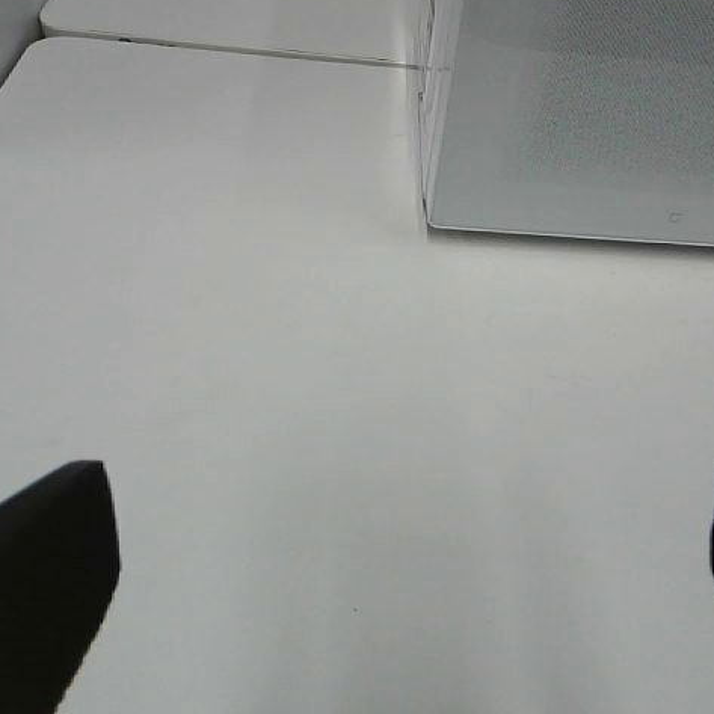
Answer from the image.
Robot, how far forward along the tool axis is the microwave at pixel (664, 112) from your fingertips?
1: 67.0cm 2: 117.5cm 3: 205.9cm 4: 38.2cm
=> 4
in my own camera frame should I move up or down so I'm pointing straight at the microwave at pixel (664, 112)
1: up 2: down
=> 1
